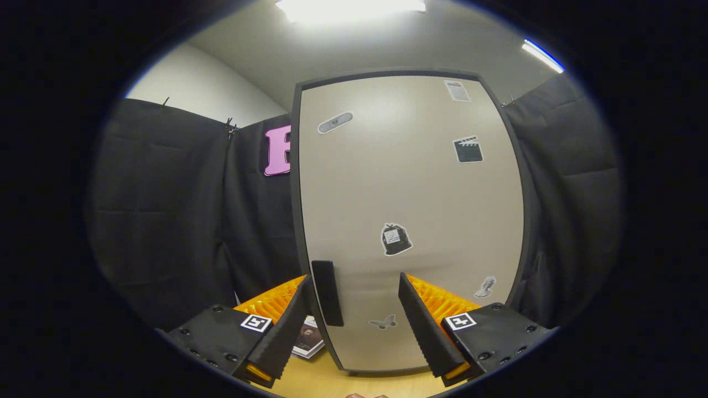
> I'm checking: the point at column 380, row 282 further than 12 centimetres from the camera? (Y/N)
Y.
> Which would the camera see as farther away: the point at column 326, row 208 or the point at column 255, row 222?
The point at column 255, row 222.
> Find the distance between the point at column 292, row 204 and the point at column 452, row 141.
Around 27.8 centimetres.
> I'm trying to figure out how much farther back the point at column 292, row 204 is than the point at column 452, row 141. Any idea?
Around 5.7 centimetres.
